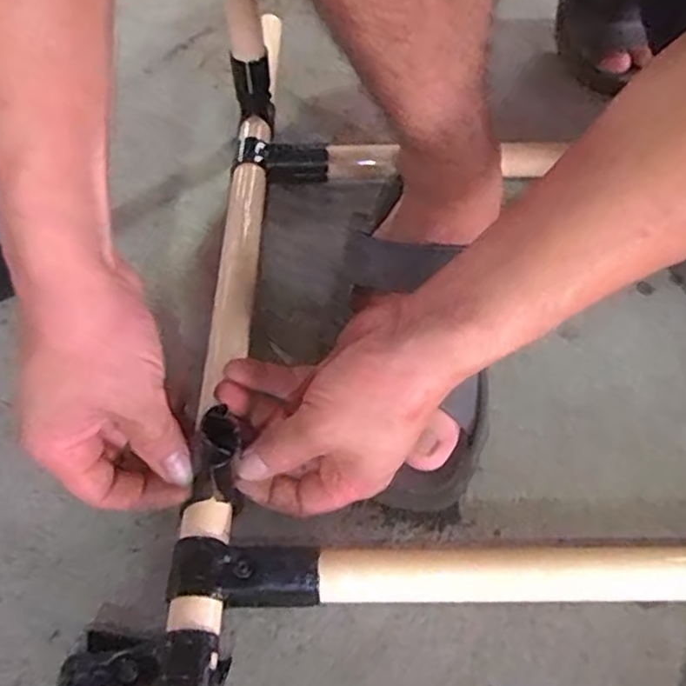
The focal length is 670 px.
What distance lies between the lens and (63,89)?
30.1 cm

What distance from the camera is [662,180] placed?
295 millimetres

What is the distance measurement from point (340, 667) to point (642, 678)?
0.526 feet

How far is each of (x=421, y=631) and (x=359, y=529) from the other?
0.069m

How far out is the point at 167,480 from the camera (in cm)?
36.4

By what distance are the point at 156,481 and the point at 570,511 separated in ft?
0.806

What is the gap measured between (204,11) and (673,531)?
0.663 metres

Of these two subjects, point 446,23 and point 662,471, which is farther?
point 662,471

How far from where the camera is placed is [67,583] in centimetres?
38.8

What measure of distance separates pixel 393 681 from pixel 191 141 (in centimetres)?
47.9

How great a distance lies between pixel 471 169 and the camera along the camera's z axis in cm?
41.6

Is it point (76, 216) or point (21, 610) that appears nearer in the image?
point (76, 216)

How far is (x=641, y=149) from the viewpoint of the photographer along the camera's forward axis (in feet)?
0.988

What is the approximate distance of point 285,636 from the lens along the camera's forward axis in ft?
1.202

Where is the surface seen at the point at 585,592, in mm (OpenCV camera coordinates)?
(131, 134, 358)

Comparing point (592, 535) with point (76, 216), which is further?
point (592, 535)

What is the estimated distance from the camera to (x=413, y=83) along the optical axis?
350 millimetres

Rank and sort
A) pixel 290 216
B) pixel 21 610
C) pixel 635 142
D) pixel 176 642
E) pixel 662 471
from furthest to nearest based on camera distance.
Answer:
1. pixel 290 216
2. pixel 662 471
3. pixel 21 610
4. pixel 176 642
5. pixel 635 142

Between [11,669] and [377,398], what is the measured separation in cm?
25.2

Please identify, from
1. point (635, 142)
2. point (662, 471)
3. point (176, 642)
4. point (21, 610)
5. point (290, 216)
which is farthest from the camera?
point (290, 216)

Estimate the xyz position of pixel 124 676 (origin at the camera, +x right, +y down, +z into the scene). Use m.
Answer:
(-0.109, 0.167, 0.333)

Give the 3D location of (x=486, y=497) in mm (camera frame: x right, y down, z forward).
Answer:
(89, 96, 414)

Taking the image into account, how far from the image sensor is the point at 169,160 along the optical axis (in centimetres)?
60.1
